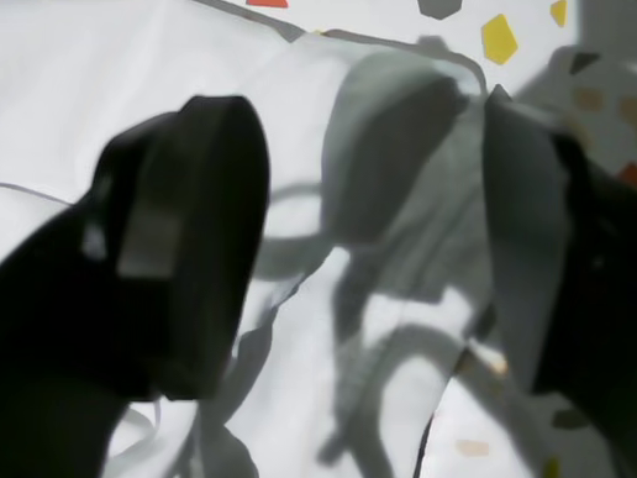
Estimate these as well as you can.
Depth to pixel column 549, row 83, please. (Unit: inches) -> Estimated at 7.4in.
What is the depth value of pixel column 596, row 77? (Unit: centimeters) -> Somewhere near 18.4cm.
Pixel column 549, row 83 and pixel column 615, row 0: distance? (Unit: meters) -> ~0.029m
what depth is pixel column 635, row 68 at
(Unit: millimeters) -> It's 181mm away.
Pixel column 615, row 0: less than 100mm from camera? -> no
